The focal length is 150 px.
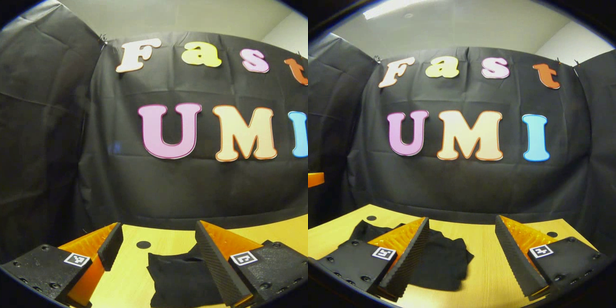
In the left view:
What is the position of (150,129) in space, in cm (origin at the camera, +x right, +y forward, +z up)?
(-1.7, 70.4, 13.7)

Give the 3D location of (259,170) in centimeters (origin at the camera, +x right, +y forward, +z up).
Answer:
(50.2, 57.5, -8.9)

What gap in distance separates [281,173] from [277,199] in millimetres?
164

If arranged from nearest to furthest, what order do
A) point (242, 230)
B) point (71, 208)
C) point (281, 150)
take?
point (242, 230), point (281, 150), point (71, 208)

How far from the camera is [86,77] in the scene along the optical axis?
737 millimetres

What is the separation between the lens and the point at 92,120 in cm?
78.0

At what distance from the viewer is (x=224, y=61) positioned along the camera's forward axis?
594mm

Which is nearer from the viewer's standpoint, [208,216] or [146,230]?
[146,230]

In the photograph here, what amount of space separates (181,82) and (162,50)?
12.55 inches

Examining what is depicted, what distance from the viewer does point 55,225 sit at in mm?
486

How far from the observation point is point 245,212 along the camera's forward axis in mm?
598

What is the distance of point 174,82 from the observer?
0.671 m

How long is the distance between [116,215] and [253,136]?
0.868 meters

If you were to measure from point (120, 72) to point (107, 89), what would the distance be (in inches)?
5.67

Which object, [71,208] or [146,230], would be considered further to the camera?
[71,208]

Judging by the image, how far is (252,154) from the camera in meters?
0.581

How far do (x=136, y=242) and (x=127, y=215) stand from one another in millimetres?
336

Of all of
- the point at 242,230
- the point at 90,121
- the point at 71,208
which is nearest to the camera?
the point at 242,230

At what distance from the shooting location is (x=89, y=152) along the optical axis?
778 mm

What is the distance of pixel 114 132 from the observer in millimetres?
771

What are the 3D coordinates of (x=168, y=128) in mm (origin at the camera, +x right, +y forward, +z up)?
(69, 683, 136)

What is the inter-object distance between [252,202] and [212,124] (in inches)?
19.25
